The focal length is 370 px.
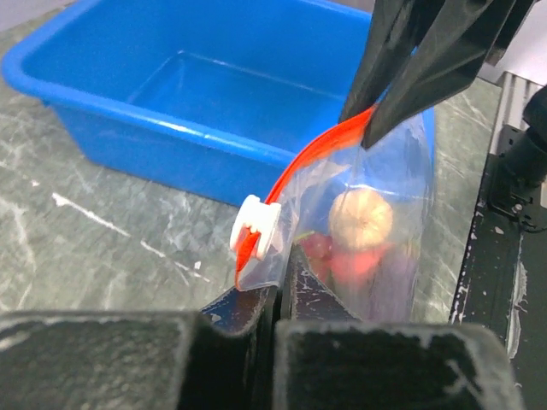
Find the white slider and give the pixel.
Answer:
(255, 226)

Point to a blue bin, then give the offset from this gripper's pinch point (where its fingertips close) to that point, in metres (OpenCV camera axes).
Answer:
[197,84], offset (-0.113, -0.190, 0.389)

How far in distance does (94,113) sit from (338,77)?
0.341m

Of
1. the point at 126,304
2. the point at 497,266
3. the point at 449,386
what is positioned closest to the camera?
the point at 449,386

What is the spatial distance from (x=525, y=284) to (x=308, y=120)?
1.129 feet

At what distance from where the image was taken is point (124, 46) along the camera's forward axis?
1.548 ft

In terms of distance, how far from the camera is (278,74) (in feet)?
1.833

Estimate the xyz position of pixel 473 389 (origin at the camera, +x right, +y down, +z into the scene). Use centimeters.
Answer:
(1.6, 1.5, 2.9)

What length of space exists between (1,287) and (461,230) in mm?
489

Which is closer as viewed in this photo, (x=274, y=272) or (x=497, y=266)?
(x=274, y=272)

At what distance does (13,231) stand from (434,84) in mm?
398

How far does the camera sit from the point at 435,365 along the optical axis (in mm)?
30

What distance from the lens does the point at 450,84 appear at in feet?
0.642

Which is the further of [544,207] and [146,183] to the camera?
[544,207]

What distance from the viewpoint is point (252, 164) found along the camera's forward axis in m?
0.339

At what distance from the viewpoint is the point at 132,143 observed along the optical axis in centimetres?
36.3

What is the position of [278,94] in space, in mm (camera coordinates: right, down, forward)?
(8, -164, 549)

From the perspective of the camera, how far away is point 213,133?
0.310 metres

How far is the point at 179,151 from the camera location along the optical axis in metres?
0.348

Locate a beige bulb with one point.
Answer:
(360, 218)
